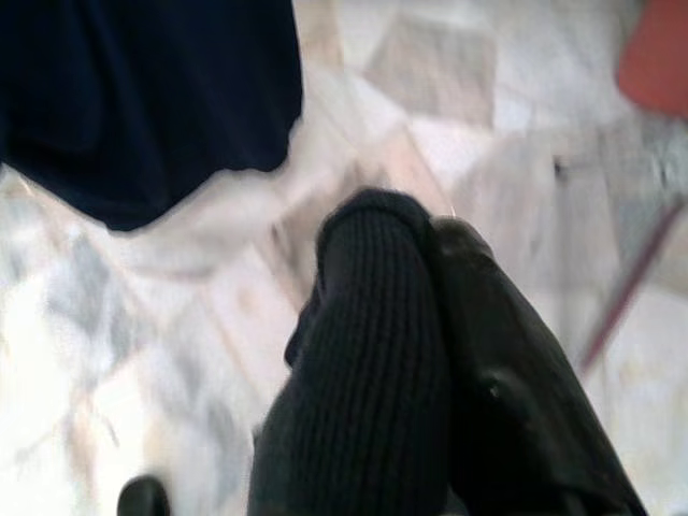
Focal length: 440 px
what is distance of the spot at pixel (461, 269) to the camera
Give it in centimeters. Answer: Around 7.1 centimeters.
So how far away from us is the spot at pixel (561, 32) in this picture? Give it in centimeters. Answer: Around 91.5 centimeters.
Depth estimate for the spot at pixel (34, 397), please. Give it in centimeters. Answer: Around 70.3 centimeters.
